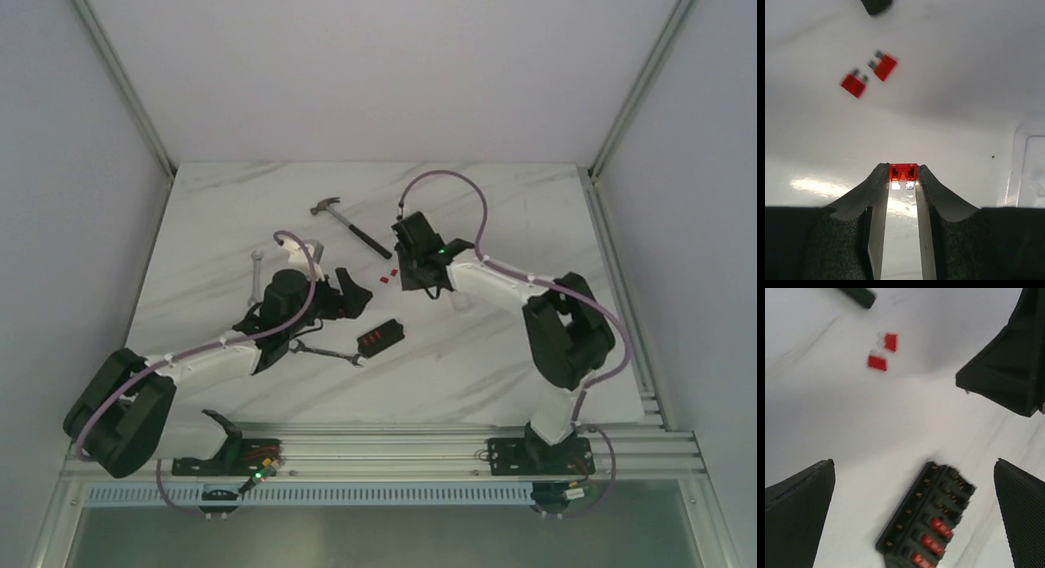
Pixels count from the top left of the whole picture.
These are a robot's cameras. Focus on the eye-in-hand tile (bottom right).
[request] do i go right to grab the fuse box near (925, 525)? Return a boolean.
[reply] True
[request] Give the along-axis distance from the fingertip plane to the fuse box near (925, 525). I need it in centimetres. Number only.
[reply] 0.6
